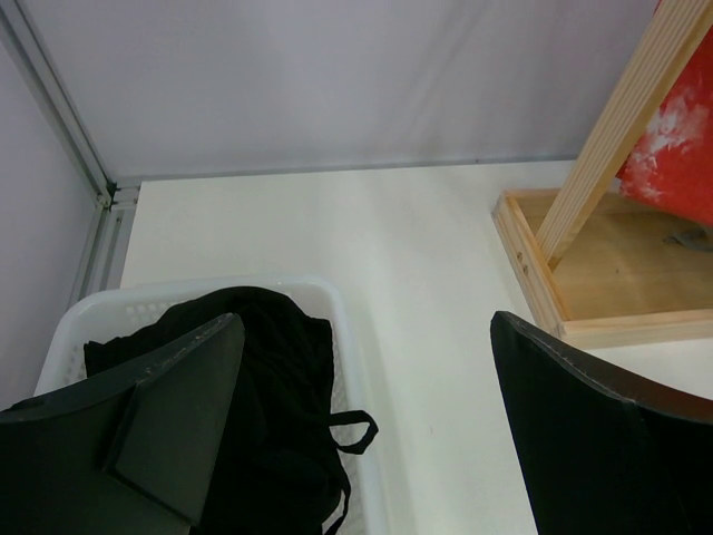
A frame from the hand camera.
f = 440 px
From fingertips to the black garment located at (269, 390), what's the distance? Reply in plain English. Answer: 22.1 cm away.
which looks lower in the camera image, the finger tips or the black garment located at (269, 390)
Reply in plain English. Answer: The black garment located at (269, 390) is lower in the camera image.
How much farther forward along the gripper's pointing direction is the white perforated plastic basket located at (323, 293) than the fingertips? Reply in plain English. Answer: About 18.3 cm along the axis.
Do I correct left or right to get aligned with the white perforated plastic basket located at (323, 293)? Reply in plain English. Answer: Confirmed: left.
